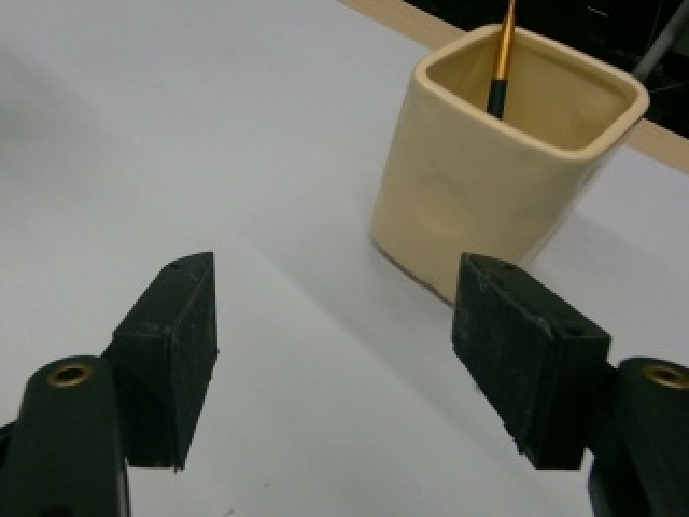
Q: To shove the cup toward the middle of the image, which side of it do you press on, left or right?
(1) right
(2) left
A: (1)
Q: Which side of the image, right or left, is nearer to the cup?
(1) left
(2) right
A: (2)
